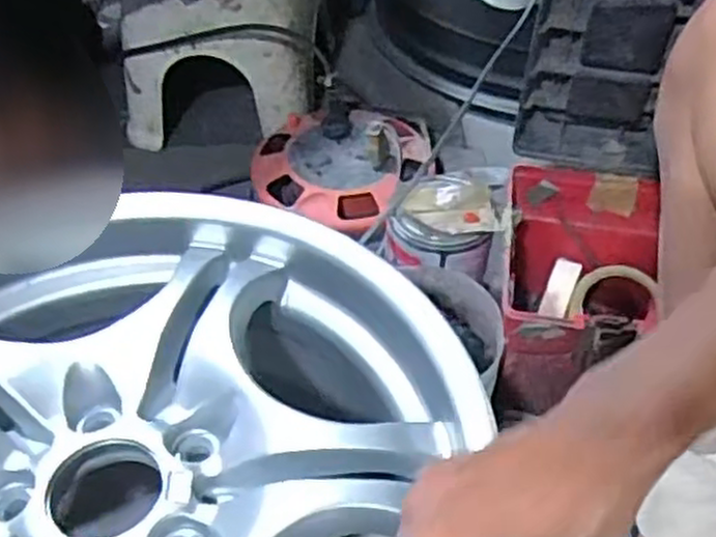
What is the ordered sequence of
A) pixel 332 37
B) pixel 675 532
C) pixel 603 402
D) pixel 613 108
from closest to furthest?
1. pixel 603 402
2. pixel 675 532
3. pixel 613 108
4. pixel 332 37

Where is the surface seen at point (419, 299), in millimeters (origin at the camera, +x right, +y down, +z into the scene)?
(41, 21, 544)

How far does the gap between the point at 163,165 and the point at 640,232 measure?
57.2 centimetres

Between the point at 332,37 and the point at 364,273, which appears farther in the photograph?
the point at 332,37

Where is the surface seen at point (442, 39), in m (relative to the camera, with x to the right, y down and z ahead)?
(0.111, -0.298, 1.051)

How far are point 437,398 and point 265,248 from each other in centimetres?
17.9

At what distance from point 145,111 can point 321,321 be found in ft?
1.576

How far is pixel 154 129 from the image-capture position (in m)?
0.975

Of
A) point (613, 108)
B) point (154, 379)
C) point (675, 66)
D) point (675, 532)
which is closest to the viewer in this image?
point (675, 532)

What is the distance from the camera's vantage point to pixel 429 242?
73.5 centimetres

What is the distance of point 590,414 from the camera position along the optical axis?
0.338m

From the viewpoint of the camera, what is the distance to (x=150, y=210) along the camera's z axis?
23.95 inches

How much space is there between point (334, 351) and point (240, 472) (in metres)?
0.141

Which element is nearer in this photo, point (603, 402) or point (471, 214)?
point (603, 402)

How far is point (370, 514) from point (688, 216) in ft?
0.900

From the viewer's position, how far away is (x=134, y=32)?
3.006ft

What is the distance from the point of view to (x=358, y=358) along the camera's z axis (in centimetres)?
58.2

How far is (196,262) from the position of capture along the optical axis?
1.978ft

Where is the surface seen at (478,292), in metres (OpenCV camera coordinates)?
(0.111, 0.023, 0.743)

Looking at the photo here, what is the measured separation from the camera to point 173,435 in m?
0.514

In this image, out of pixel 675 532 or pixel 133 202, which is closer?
pixel 675 532

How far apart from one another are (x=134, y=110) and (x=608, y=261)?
577 mm

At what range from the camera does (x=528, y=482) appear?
329 mm
